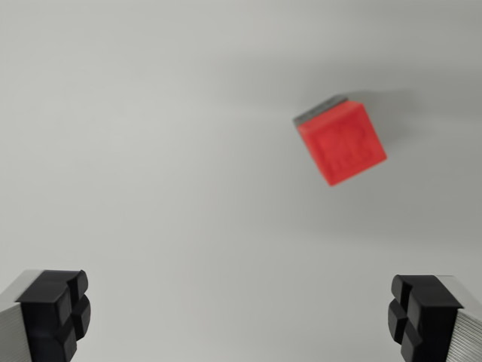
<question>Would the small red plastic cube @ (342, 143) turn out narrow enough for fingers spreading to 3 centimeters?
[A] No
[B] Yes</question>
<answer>[A]</answer>
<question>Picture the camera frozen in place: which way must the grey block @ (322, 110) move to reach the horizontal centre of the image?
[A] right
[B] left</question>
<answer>[B]</answer>
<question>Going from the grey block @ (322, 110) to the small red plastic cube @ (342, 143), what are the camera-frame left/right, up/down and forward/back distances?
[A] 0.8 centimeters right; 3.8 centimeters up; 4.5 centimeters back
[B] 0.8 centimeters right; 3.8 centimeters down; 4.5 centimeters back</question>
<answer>[B]</answer>
